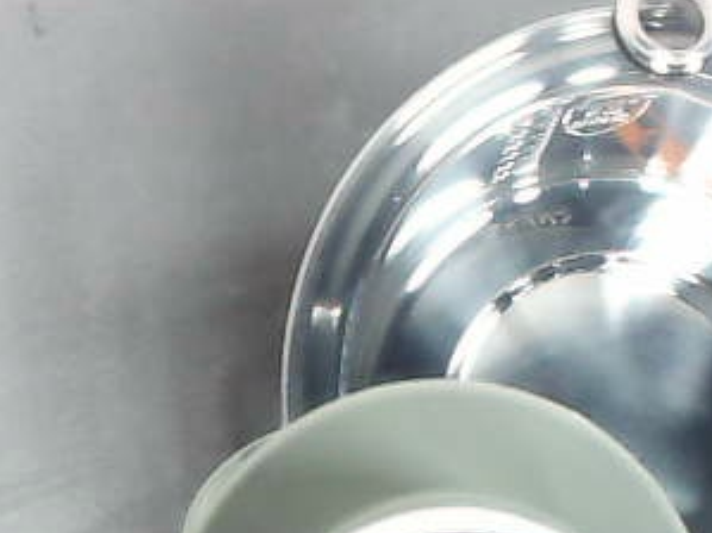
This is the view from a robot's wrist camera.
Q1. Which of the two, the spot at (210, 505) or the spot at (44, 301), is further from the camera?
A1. The spot at (44, 301).

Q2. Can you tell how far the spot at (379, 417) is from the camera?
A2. 0.13 m.

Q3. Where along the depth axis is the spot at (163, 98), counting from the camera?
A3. 0.48 m.

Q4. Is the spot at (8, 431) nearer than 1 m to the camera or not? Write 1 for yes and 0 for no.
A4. 1

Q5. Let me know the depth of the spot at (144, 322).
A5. 0.45 m.

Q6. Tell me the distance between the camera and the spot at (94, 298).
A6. 0.45 m.

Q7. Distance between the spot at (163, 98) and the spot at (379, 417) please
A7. 0.37 m.

